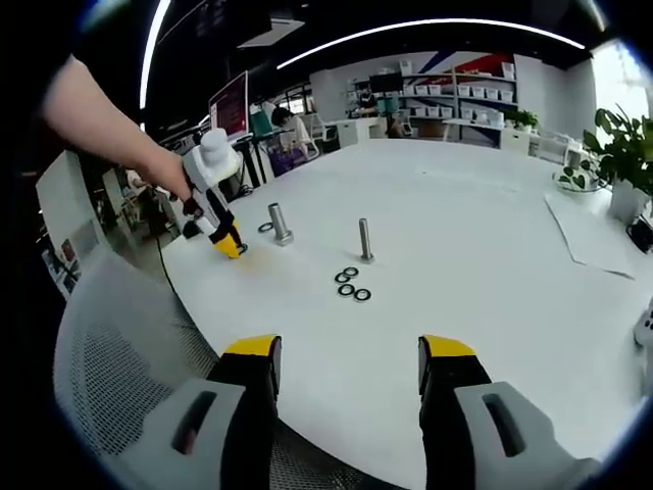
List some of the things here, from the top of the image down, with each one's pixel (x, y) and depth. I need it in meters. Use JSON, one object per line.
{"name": "computer monitor", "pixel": [229, 108], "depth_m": 0.643}
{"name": "silver metal bolt", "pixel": [284, 236], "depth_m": 0.350}
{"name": "silver metal bolt", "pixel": [366, 257], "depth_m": 0.279}
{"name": "black rubber ring", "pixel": [345, 290], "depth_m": 0.246}

